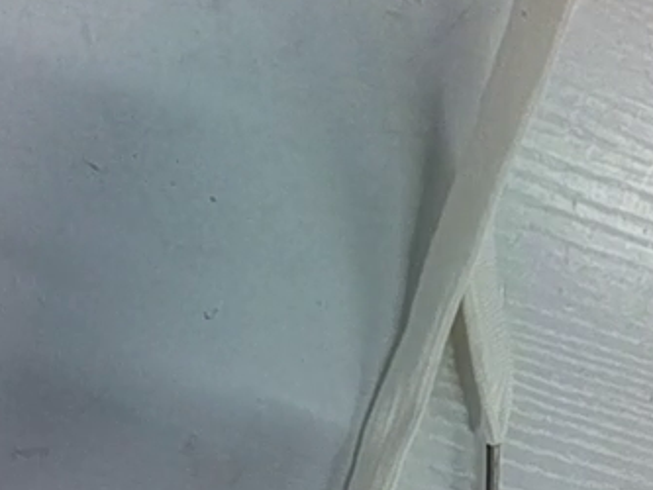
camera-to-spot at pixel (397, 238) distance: 136 mm.
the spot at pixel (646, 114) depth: 130 mm.
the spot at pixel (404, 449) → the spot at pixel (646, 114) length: 89 mm.
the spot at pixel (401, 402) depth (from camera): 139 mm.
